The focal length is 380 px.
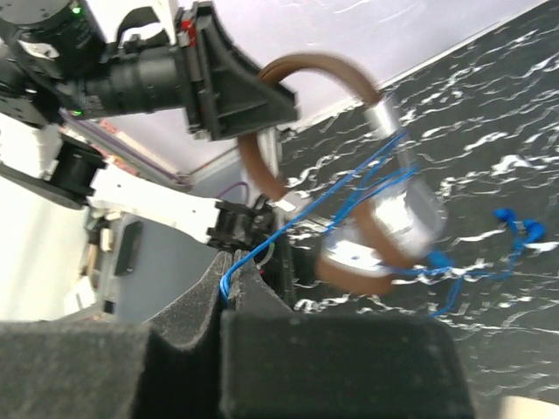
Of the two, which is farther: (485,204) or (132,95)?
(485,204)

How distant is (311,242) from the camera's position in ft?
2.18

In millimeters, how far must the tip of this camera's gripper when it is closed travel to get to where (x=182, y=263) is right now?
720

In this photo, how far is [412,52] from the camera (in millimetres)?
729

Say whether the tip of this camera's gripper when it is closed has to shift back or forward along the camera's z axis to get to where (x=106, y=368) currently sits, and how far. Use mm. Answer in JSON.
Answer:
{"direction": "back", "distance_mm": 118}

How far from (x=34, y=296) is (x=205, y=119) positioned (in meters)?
2.31

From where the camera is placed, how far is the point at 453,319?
0.49m

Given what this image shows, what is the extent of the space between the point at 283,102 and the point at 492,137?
1.258 feet

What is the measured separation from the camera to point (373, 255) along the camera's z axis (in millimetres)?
332

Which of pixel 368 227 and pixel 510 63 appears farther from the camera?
pixel 510 63

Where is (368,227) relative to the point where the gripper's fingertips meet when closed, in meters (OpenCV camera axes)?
(0.091, -0.004, 0.170)

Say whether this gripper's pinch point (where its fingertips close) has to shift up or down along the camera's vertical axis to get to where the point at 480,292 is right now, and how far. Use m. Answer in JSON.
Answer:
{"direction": "down", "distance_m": 0.085}

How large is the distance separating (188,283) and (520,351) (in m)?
0.58

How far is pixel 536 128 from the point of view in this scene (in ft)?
1.77

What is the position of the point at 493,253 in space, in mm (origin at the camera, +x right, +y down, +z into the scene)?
(272, 56, 498)

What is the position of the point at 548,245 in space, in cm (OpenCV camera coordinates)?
(32.0, 4.3, 47.0)

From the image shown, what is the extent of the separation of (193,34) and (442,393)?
0.31 metres

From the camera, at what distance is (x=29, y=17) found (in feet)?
0.81

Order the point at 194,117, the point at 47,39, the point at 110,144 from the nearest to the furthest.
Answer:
the point at 47,39 < the point at 194,117 < the point at 110,144

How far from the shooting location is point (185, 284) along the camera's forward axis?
2.619ft

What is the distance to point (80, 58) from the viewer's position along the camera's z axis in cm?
27.9

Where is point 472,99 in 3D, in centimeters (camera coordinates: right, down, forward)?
(30.3, -17.4, 61.7)

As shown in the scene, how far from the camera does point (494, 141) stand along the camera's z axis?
0.56 metres

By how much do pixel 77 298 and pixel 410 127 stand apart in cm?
221.3

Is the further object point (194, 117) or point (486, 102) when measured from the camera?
point (486, 102)

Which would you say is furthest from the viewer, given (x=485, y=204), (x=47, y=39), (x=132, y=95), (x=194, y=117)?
(x=485, y=204)

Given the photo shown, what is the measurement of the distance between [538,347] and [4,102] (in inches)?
23.46
